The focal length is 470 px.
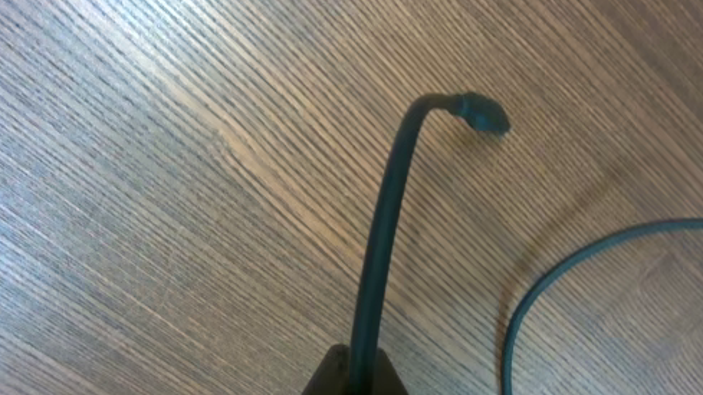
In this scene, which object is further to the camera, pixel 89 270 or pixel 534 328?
pixel 534 328

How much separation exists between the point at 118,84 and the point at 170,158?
0.029m

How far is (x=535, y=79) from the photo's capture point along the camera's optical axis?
17.5cm

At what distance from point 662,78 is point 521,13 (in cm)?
6.5

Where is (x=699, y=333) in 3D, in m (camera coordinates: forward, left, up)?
(0.200, -0.154, -0.060)

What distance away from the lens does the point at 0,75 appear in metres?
0.153

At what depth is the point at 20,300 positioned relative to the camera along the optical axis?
0.162 meters

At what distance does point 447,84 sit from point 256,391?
0.136 meters

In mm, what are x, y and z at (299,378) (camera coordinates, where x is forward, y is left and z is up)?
(179, 20, -70)

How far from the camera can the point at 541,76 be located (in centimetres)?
17.6

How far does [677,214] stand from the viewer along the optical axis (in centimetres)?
19.0

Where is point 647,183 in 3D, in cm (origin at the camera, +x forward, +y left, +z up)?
(18.7, -12.1, 0.6)

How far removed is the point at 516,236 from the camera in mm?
183

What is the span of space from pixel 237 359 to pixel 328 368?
0.351 feet

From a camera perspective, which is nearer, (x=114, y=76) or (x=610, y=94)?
(x=114, y=76)

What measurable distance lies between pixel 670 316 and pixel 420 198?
0.412ft

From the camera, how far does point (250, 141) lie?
16.5cm

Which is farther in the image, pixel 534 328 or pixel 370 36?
pixel 534 328

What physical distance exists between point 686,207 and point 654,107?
1.79 inches

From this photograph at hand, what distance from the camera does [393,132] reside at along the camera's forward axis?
6.74 inches

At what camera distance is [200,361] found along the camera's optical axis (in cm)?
17.3
